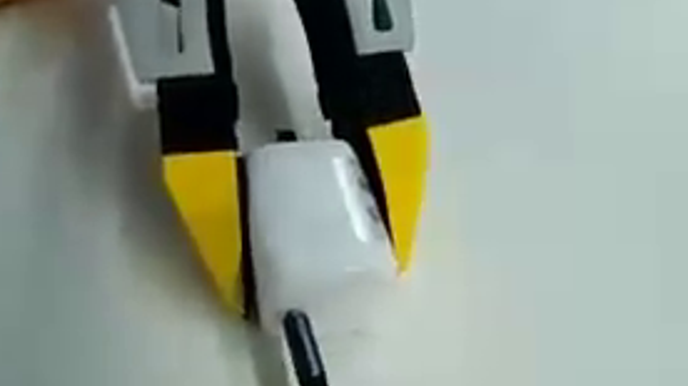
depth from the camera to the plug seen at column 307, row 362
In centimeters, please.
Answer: 13.1 cm.
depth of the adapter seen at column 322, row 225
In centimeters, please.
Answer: 13.9 cm.
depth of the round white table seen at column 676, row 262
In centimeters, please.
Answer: 18.8 cm.
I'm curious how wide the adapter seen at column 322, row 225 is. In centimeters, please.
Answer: My estimate is 3.5 cm.
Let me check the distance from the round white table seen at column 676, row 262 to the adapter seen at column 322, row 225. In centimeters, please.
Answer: My estimate is 15.7 cm.
